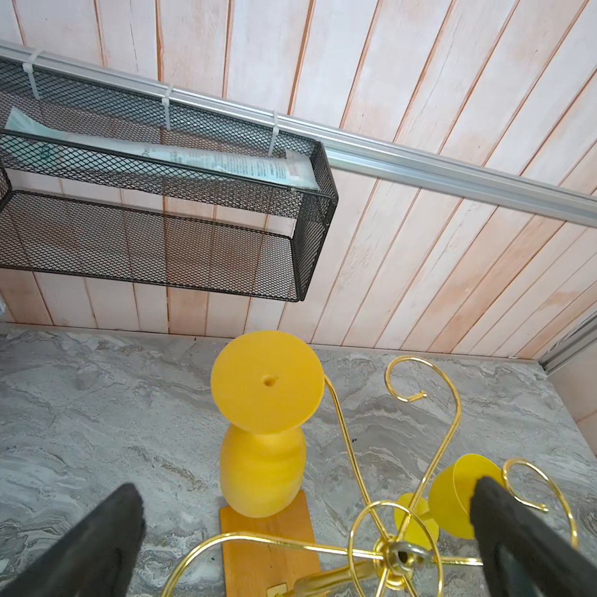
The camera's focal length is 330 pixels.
The yellow cup at (452, 488) lies roughly 37.3 cm from the fingertips.
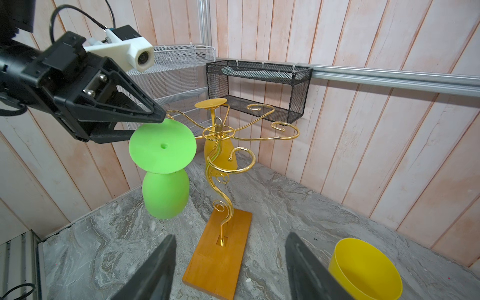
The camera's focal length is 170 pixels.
The yellow cup at (364, 271) lies roughly 34.2 cm from the fingertips.
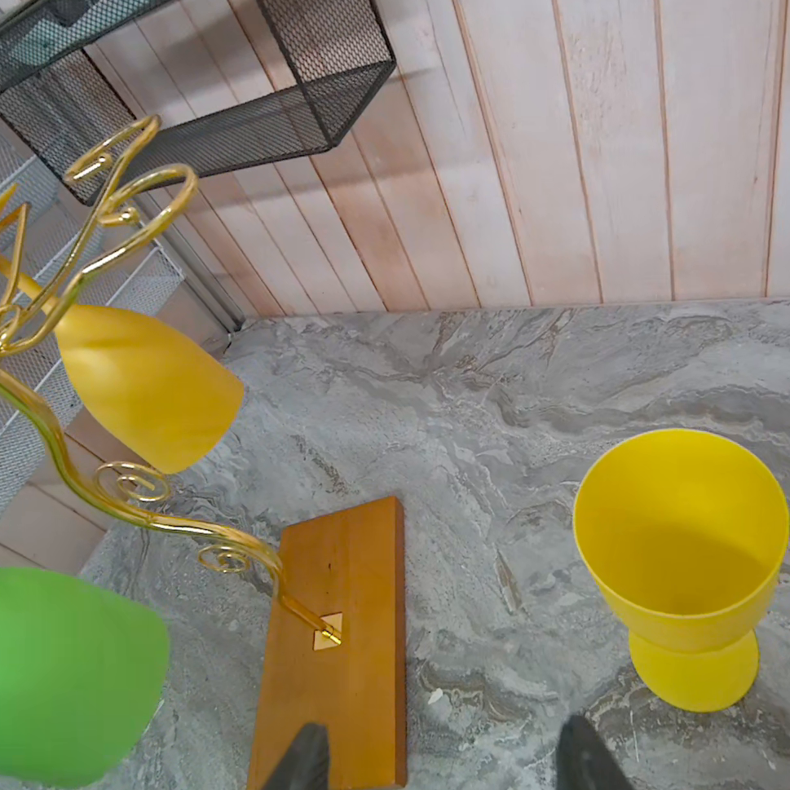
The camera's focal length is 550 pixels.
The yellow cup at (677, 511) lies roughly 22.5 cm from the fingertips.
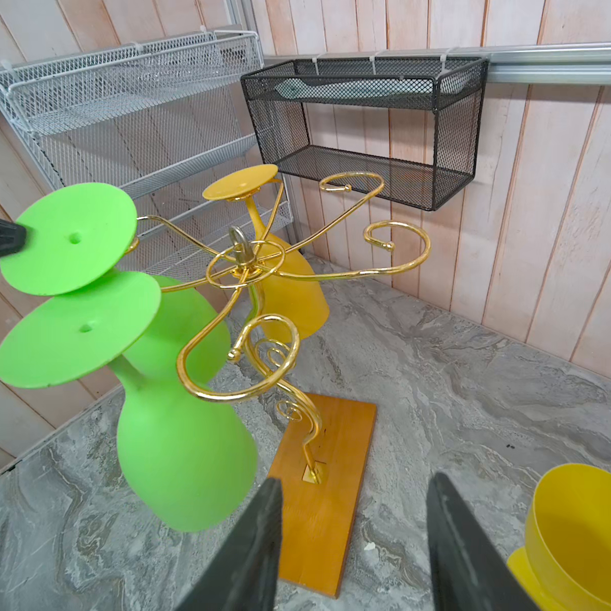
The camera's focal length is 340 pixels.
The yellow cup at (598, 558) lies roughly 30.4 cm from the fingertips.
